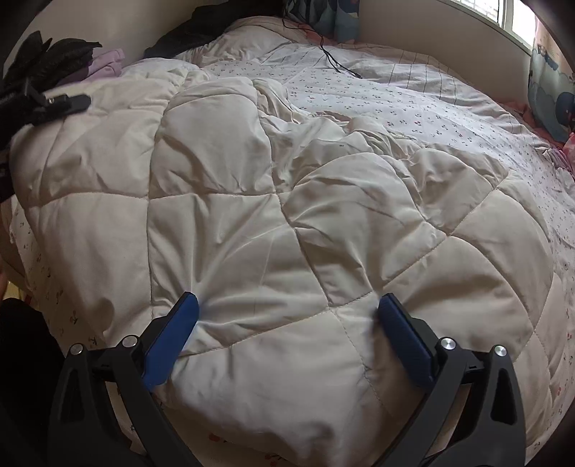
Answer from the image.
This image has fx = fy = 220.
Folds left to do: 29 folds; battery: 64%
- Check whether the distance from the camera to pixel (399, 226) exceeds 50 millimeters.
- yep
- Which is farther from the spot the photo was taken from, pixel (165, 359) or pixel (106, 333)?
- pixel (106, 333)
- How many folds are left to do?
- There are 29 folds left to do.
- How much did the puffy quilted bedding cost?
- Can't tell from the photo.
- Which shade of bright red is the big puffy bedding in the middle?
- It isn't red; it is a pale cream-grey.
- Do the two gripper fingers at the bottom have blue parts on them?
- Yes, both fingers have blue parts.
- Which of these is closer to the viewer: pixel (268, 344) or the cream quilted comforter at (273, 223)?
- pixel (268, 344)
